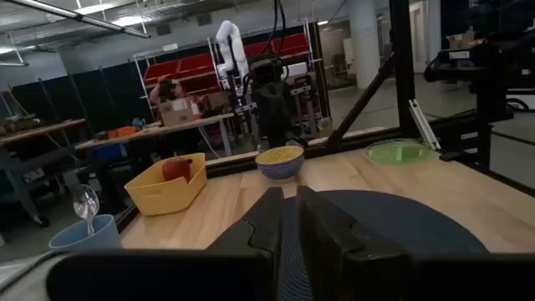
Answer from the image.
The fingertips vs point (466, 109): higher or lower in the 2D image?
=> In the 2D image, the fingertips appear lower than point (466, 109).
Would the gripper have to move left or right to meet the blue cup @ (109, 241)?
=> I'm going with left.
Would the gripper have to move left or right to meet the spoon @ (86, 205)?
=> I'm going with left.
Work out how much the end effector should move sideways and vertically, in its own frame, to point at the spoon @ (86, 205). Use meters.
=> It's 0.28m left and 0.16m down in the gripper's frame.
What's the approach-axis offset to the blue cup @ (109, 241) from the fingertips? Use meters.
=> Approximately 0.21m.
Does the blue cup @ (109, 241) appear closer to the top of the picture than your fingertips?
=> No.
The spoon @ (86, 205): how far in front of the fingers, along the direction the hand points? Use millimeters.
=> Something like 253mm.
